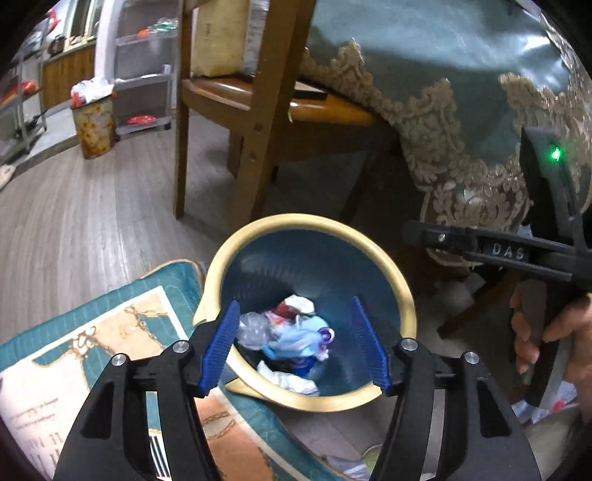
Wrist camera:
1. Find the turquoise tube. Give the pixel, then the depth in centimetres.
This image doesn't seem to have a turquoise tube in it.
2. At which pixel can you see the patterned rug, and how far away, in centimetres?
x=122, y=340, 17.4cm
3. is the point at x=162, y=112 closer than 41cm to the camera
no
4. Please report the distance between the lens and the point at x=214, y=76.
Along the camera's viewing axis, the point at x=214, y=76 is 29.1cm out.
